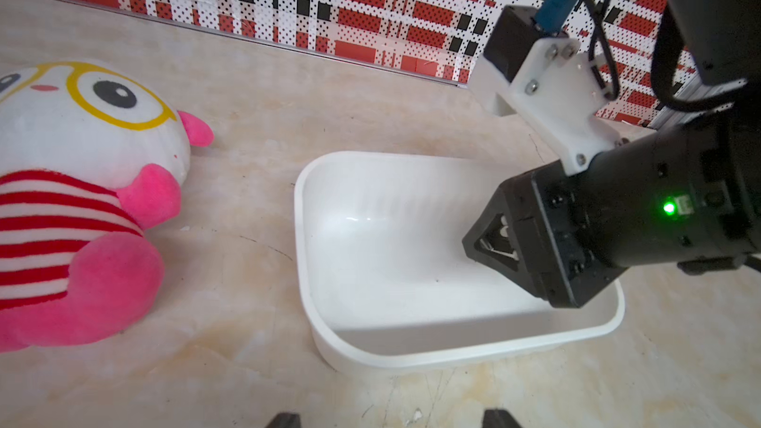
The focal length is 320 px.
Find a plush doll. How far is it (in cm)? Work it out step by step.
Position in the image: (68, 142)
Endpoints: (72, 61), (72, 344)
Apparent size = 344 - 61 = 283 px
Real size: about 16.1 cm
Depth = focal length * real size / apparent size = 320 * 16.1 / 283 = 18.2 cm
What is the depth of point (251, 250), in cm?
25.5
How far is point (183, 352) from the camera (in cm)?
20.3
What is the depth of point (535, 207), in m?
0.168
